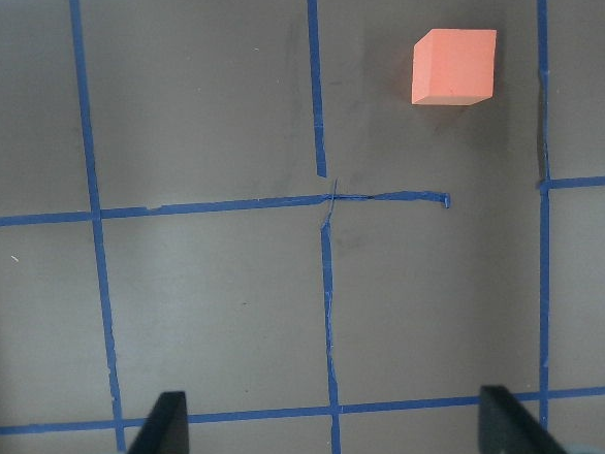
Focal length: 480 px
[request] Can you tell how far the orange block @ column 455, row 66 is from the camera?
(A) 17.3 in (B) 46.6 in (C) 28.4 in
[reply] A
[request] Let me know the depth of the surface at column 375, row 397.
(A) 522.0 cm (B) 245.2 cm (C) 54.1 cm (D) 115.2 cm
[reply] C
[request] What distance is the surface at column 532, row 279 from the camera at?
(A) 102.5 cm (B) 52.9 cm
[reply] B
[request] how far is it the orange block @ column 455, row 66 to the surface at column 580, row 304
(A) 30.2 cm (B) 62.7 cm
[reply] A
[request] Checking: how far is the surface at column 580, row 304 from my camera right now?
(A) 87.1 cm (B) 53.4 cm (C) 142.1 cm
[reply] B
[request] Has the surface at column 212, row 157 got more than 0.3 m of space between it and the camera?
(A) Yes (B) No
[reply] A
